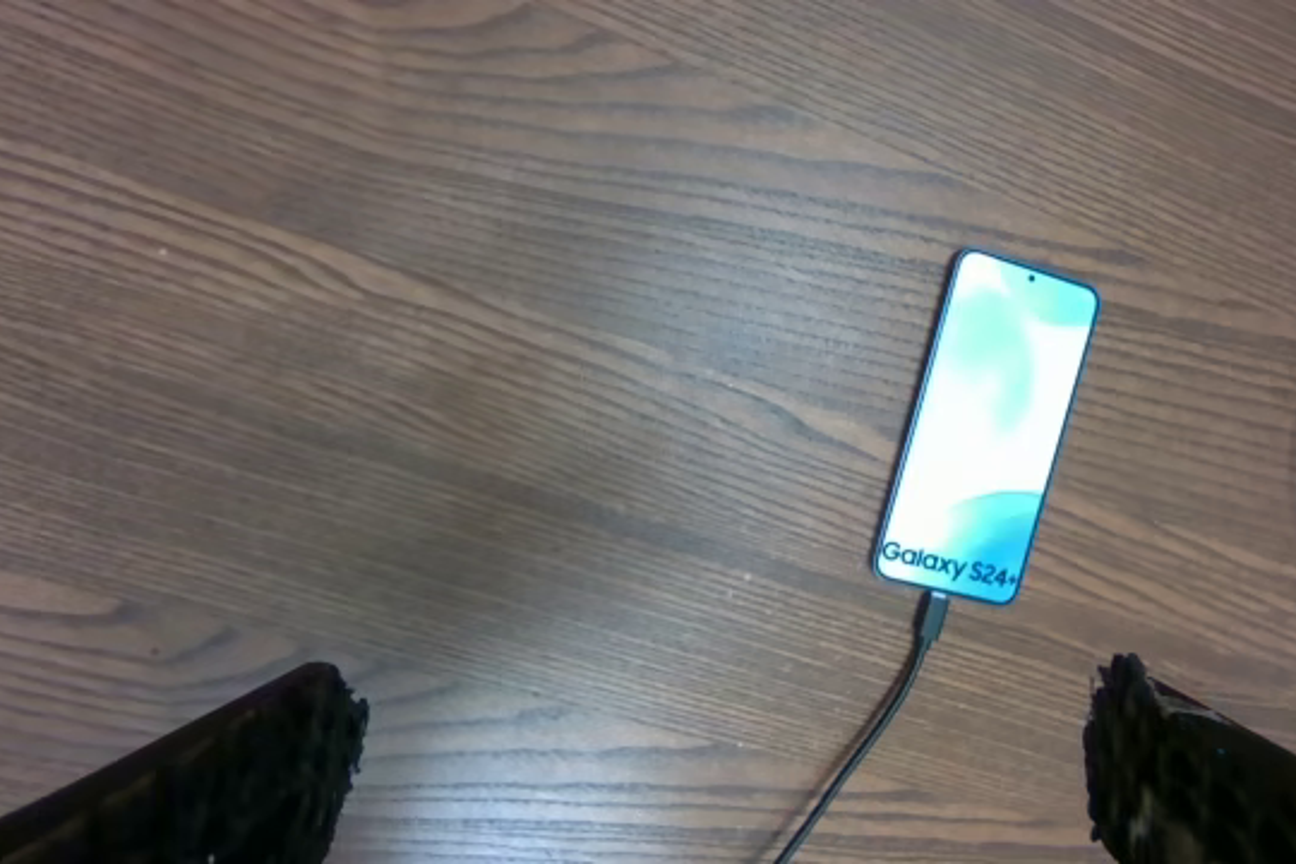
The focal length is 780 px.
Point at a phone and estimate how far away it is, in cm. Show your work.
Pixel: (1016, 313)
Edges: (940, 588), (1031, 270)
Size in the image = √((1031 - 940)² + (588 - 270)²) = 331 px
True size ≈ 15.4 cm
Depth = focal length × true size / size in the image = 780 × 15.4 / 331 = 36.3 cm
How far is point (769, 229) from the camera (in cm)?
34.5
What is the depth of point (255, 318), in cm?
31.1
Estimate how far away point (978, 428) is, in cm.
36.3
